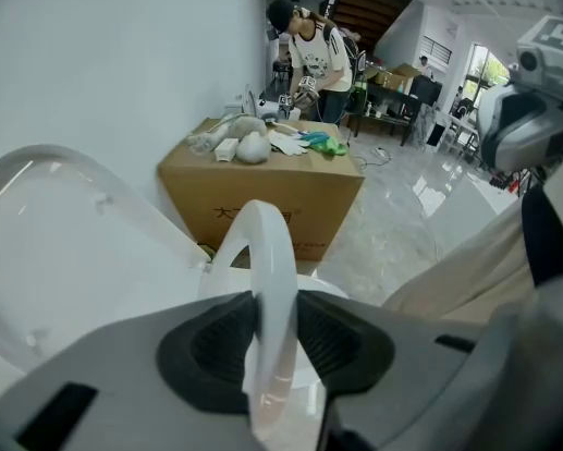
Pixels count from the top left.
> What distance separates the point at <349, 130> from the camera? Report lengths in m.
2.466 m
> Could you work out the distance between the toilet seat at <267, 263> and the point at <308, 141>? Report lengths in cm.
68.7 cm
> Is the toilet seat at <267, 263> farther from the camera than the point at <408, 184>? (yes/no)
no
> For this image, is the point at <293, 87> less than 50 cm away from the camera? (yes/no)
no
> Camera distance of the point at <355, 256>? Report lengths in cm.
105.8 cm
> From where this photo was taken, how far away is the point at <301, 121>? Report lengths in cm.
84.5 cm
